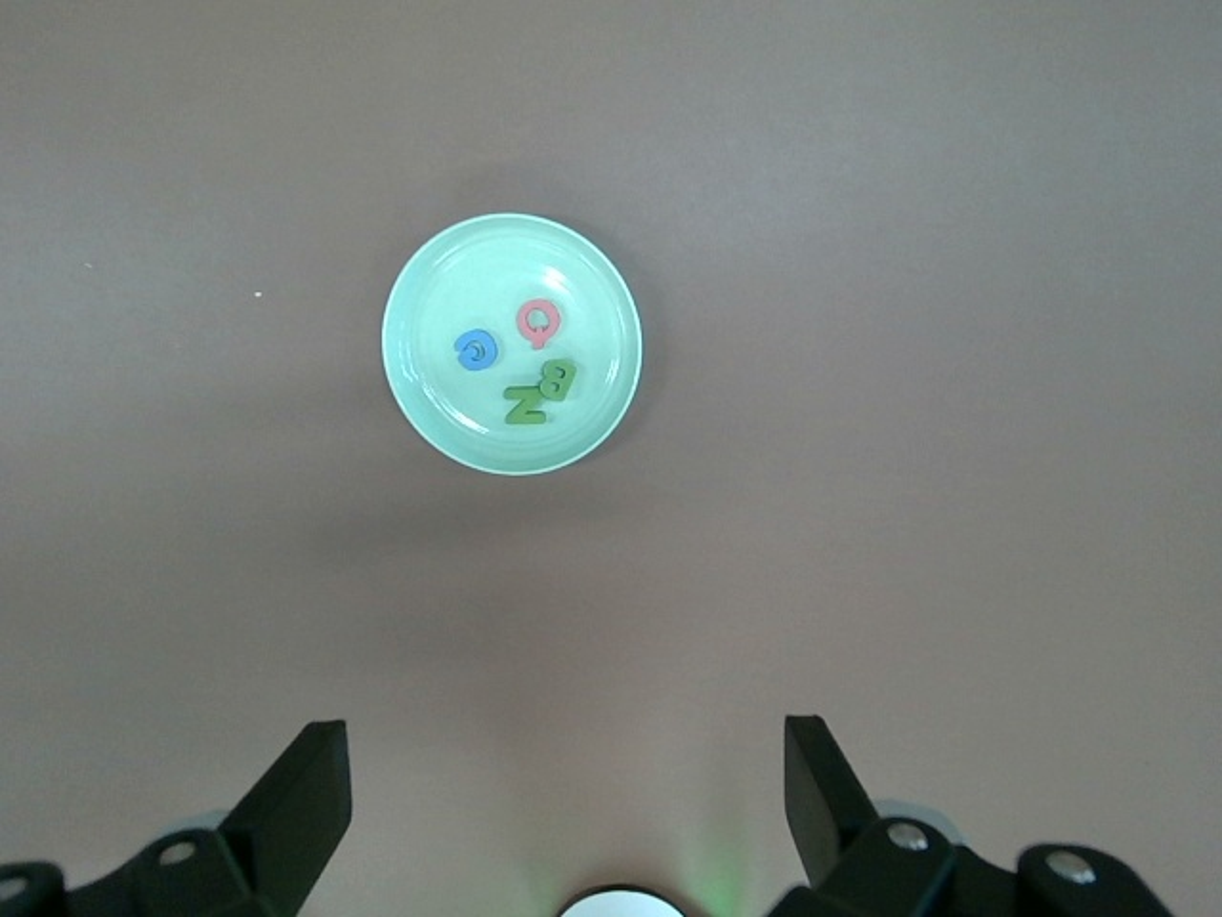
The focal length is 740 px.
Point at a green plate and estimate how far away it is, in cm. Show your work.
Position in the image: (510, 329)
Opposite edges: (419, 250), (605, 437)
Size in the image = sqrt((605 - 419)**2 + (437 - 250)**2) = 264 px
Actual size ~ 19.9 cm
Depth = focal length * actual size / size in the image = 740 * 19.9 / 264 = 55.8 cm
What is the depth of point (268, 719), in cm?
68.3
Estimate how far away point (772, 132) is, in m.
0.544
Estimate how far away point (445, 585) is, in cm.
64.3
